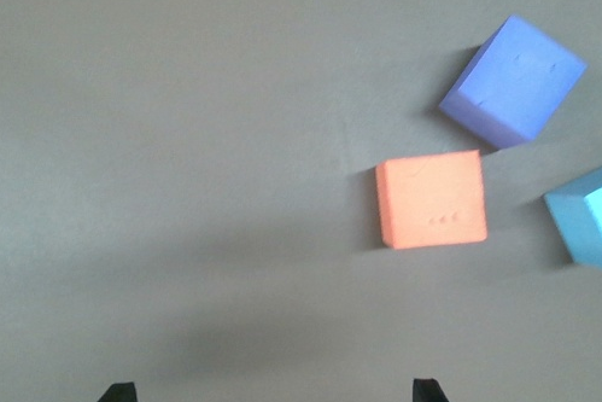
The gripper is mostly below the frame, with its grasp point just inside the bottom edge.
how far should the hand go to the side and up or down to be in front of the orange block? 9.3 cm to the right, 5.8 cm up.
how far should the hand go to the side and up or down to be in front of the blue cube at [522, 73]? 15.2 cm to the right, 13.7 cm up.
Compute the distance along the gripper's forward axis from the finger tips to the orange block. 14.7 cm.
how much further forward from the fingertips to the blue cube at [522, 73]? 15.1 cm.
